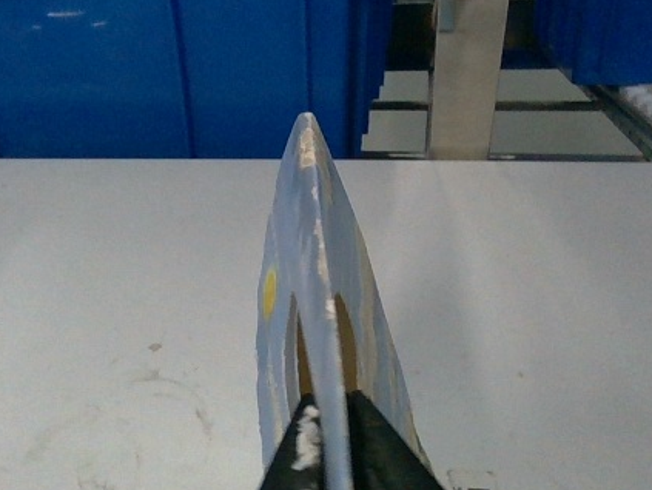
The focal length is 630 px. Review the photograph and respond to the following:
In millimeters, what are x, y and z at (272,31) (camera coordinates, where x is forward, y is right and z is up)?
(455, -40, 154)

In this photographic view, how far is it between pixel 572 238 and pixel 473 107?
10.7 cm

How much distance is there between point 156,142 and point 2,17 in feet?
0.496

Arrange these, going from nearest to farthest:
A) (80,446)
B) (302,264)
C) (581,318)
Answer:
1. (302,264)
2. (80,446)
3. (581,318)

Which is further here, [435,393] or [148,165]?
[148,165]

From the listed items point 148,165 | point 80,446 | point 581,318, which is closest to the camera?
point 80,446

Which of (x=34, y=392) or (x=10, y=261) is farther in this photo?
(x=10, y=261)

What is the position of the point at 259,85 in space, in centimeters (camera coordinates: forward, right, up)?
(47.6, -5.1, 12.1)

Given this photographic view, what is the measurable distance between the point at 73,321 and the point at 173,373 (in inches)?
2.91

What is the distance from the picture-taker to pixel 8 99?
1.675ft

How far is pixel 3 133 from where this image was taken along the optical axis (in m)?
0.525

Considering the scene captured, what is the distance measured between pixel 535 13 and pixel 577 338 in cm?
84.2

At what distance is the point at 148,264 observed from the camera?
1.169 ft

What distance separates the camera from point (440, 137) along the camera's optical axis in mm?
422

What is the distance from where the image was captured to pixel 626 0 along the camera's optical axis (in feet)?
2.393

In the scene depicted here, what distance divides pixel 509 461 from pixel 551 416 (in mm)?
30

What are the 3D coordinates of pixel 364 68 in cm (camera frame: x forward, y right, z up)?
(50.4, 3.0, 14.0)

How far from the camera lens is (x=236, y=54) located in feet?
1.534

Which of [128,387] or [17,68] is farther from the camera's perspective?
[17,68]

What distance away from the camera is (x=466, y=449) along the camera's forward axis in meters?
0.252

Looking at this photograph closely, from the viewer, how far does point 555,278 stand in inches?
13.06

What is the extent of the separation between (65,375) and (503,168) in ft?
0.958

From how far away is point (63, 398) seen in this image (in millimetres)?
277
